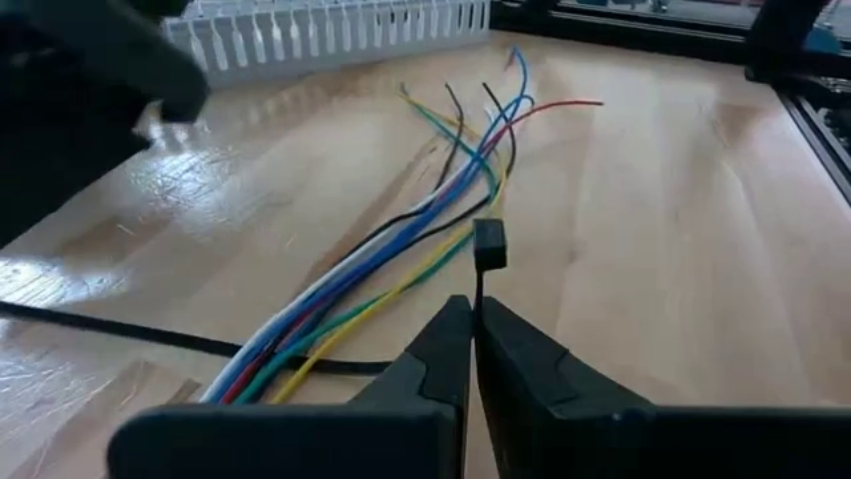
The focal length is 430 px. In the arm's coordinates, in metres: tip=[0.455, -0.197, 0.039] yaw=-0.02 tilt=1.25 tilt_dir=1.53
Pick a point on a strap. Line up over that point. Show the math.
Strap: pixel (134, 330)
Going straight down, the gripper lands at: (448, 421)
Error right in the image ≈ -0.119 m
Error up in the image ≈ 0.033 m
Image right, in the arm's axes = (cos(yaw), sin(yaw)) = (cos(-0.02), sin(-0.02)) = (1.000, -0.020)
Image up, in the arm's axes = (-sin(yaw), cos(yaw)) = (0.020, 1.000)
Move = error right × image right + error up × image up = -0.119 × (1.000, -0.020) + 0.033 × (0.020, 1.000) = (-0.118, 0.035) m
Target = tip + move = (0.455, -0.197) + (-0.118, 0.035) = (0.337, -0.162) m
Distance to move = √((-0.118)² + 0.035²) = 0.123 m
Lined up before moving (within 0.02 m)? 0.123 ≥ 0.02, so no
